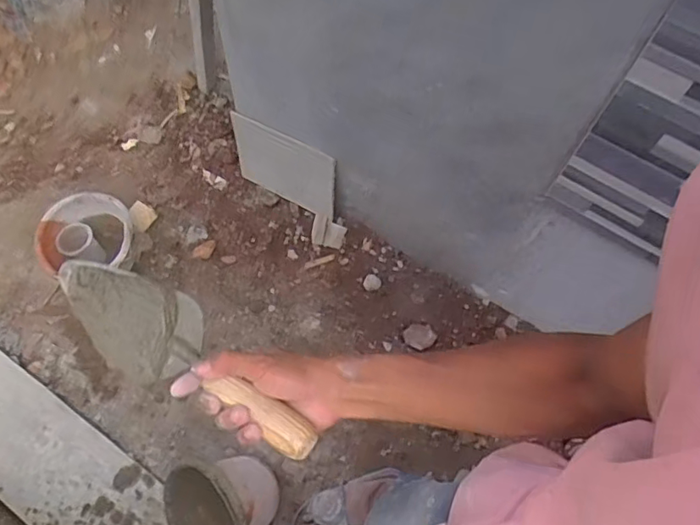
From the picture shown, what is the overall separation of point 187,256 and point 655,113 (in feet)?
4.279

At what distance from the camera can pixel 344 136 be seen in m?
1.444

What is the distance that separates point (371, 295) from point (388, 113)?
1.734 feet

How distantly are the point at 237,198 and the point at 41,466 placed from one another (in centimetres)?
89.9

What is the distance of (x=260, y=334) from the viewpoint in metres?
1.569

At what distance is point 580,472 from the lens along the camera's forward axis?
36.5cm

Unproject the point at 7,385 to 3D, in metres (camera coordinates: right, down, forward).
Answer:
(-0.899, 0.324, 1.475)

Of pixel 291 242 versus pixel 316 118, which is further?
pixel 291 242

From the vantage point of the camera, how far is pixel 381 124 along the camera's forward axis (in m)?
1.339

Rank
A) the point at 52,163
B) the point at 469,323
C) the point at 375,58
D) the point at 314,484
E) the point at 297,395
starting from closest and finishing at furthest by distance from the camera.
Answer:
the point at 297,395 < the point at 375,58 < the point at 314,484 < the point at 469,323 < the point at 52,163

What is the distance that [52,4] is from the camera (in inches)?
91.73

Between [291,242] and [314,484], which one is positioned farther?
[291,242]

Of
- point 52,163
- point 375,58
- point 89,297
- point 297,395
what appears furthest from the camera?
point 52,163

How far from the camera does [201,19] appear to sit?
175.5 cm

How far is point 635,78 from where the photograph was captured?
0.789m

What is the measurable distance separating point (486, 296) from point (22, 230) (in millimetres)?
1401

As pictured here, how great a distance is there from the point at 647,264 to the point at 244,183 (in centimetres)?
118.9

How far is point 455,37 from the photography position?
0.940 metres

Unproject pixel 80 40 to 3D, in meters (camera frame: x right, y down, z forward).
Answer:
(-1.063, -0.879, 2.221)

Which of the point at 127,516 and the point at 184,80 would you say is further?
the point at 184,80

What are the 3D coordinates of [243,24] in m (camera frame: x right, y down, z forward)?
(-0.248, -0.556, 1.310)

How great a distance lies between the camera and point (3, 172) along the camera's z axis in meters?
1.859

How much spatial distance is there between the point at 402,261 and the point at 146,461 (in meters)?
0.851
